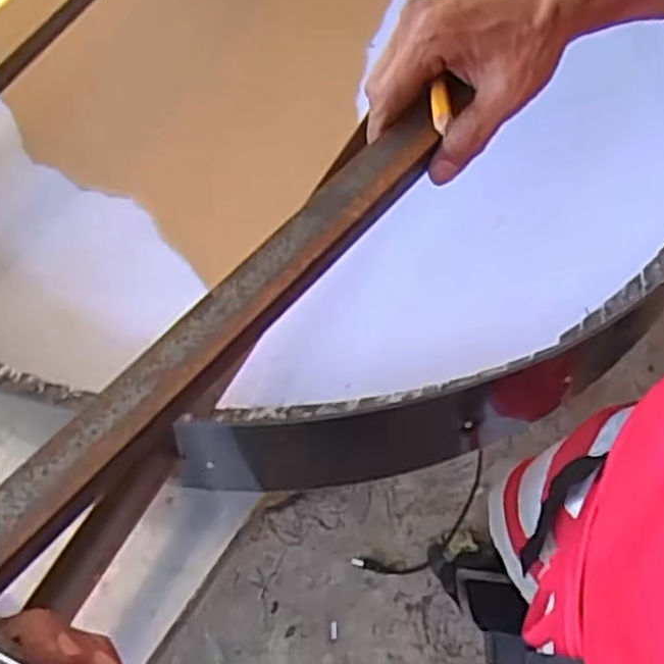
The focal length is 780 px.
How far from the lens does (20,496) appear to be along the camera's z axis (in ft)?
1.075

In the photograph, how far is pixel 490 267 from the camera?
809 mm

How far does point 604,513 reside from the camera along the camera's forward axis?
0.415 m

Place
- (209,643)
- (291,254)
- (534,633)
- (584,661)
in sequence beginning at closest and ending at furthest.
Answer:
(291,254) → (584,661) → (534,633) → (209,643)

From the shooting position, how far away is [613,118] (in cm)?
73.4

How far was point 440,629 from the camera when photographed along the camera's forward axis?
1278mm

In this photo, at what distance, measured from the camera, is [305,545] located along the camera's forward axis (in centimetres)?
133.7

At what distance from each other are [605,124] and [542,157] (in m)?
0.067

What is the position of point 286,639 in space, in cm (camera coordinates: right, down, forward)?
(-7.3, 49.1, 128.3)

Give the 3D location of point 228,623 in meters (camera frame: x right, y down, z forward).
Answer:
(-0.165, 0.469, 1.290)

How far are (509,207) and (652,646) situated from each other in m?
0.498

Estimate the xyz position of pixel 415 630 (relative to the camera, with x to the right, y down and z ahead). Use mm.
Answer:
(136, 479, 1282)

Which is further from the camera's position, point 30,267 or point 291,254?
point 30,267

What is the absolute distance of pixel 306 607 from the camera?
51.41 inches

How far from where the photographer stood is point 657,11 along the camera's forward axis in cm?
42.3

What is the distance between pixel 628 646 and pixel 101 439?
262mm

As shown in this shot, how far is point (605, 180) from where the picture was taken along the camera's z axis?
2.557 feet

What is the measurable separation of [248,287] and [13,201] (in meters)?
0.447

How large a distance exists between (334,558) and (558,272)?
71.4cm

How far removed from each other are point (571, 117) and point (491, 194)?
10.2 cm

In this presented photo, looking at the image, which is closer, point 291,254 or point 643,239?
point 291,254

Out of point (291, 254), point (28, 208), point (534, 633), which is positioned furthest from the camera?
point (28, 208)

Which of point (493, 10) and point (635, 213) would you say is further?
point (635, 213)
